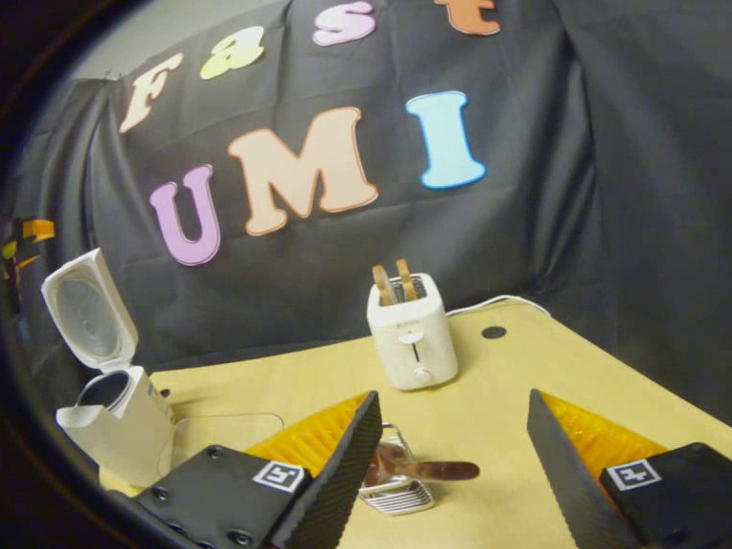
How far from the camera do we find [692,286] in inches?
17.47

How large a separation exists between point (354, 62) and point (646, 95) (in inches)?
33.53

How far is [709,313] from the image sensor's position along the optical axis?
0.390 m

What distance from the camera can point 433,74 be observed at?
2.347ft

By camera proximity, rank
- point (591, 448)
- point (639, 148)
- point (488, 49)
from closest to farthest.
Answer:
point (591, 448)
point (639, 148)
point (488, 49)

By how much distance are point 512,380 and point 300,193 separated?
2.404ft

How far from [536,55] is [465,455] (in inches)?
46.18

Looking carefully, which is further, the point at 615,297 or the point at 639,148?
the point at 615,297

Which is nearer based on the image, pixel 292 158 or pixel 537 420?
pixel 537 420

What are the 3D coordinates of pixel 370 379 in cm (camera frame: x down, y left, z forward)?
(23.6, 0.1, 58.4)

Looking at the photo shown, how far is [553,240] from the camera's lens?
77.1 cm

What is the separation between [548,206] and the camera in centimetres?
75.0

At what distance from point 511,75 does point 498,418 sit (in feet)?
3.318

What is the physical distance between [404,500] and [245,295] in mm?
788

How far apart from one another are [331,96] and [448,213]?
0.531 m

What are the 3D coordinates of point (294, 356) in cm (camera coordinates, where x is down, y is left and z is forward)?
(23.4, 19.6, 75.6)

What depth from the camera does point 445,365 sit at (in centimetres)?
49.2

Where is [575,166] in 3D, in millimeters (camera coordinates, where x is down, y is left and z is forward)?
(-377, -592, 699)

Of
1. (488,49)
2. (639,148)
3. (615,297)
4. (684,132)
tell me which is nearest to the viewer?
(684,132)

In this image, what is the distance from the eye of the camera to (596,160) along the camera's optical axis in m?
0.688

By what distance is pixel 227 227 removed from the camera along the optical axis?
0.847 meters

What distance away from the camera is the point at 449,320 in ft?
2.461
